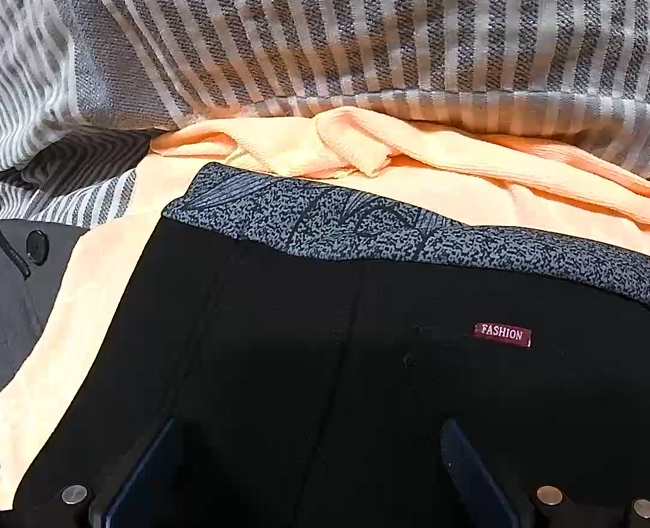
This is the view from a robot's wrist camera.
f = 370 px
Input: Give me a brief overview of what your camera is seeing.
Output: A black fabric item with a grey patterned band along its top edge lies on a light orange cloth. Behind it is bunched grey-and-white striped fabric, and a dark grey piece with a black button is at the left. Parts of my gripper show along the bottom edge.
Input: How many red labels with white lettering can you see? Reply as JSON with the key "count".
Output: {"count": 1}
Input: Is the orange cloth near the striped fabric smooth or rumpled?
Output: Rumpled, with raised folds
Input: So how far away from us is the grey-and-white striped duvet at [368, 18] in this picture?
Output: The camera's distance to the grey-and-white striped duvet at [368, 18] comes out to 13 centimeters.
Input: Find the depth of the orange sheet at [69, 329].
Output: The distance between the lens and the orange sheet at [69, 329] is 15 centimeters.
Input: Depth ordering question: the spot at [454, 139] in front of the point at [368, 388] relative to the camera? Return a boolean.
Output: False
